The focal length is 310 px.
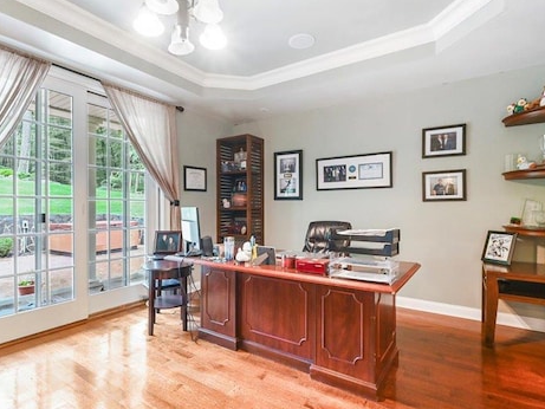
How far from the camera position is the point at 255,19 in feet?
8.73

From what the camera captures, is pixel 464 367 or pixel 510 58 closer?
pixel 464 367

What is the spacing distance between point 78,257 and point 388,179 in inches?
140

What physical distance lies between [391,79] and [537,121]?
1.38m

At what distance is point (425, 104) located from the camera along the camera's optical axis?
11.8 feet

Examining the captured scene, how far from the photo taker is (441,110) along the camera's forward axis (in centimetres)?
353

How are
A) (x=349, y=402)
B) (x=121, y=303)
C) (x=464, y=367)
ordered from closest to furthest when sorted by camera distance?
(x=349, y=402) → (x=464, y=367) → (x=121, y=303)

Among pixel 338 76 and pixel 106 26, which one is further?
pixel 338 76

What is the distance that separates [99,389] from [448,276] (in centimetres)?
343

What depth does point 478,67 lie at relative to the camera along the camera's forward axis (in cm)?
310

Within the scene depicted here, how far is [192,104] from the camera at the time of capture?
13.4ft

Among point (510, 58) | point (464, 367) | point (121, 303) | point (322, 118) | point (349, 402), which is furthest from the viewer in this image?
point (322, 118)

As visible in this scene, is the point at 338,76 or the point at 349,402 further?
the point at 338,76

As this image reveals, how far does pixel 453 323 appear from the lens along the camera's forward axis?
10.6 ft

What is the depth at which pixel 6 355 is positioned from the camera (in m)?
2.48

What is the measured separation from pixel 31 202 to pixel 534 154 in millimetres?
4825

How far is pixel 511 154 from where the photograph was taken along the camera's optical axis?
3191 mm

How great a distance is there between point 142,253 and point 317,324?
256cm

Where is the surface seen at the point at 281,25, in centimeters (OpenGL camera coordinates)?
(8, 156, -275)

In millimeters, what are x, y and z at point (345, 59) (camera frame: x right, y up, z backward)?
(744, 1482, -3247)

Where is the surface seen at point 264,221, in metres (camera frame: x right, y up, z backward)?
(-0.14, -0.26, -4.77)

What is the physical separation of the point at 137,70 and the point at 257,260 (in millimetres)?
2201

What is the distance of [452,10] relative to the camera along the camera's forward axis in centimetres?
254
